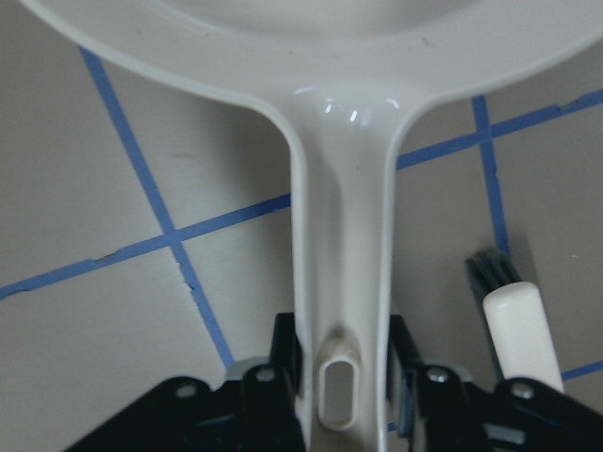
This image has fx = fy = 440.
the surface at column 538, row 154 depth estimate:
32.1 centimeters
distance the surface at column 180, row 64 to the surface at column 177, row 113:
16.8 centimeters
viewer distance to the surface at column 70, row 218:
31.4 centimeters
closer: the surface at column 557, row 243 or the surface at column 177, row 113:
the surface at column 177, row 113
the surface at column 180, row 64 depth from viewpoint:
13.7 centimeters
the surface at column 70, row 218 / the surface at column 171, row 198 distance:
7.4 centimeters
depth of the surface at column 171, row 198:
31.4 centimeters
